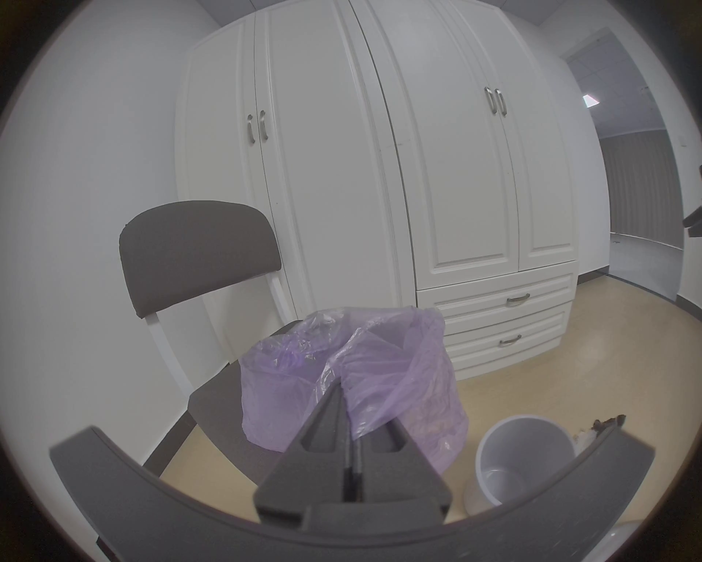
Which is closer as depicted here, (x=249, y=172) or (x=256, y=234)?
(x=256, y=234)

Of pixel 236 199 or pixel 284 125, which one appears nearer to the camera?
pixel 284 125

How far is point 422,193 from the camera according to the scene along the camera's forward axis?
1.628 ft

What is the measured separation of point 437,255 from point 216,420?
645mm

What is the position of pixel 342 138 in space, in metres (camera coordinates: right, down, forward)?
(-0.024, -0.412, 0.464)

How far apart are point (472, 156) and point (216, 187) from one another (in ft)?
2.726

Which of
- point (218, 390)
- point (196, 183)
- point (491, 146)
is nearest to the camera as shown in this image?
point (218, 390)

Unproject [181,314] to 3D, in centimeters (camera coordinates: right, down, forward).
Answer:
(-78.6, 15.4, 69.6)

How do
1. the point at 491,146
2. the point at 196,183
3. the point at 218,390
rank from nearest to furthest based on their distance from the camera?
the point at 218,390, the point at 491,146, the point at 196,183

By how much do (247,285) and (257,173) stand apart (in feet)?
1.202

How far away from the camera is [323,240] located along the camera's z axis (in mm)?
551

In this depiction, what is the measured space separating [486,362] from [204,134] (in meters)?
1.402

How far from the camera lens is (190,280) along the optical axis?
0.304m

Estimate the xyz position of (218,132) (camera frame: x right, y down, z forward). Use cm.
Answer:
(-45.7, -51.6, 46.1)

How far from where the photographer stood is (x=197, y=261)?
32.0cm

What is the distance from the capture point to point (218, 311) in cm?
64.3

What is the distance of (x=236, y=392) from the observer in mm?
273

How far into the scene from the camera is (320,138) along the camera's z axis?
0.468 m

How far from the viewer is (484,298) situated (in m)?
0.566

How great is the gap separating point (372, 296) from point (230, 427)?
48.7 centimetres

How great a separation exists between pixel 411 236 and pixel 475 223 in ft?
0.705

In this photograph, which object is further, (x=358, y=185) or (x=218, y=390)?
(x=358, y=185)

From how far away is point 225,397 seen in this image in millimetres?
262
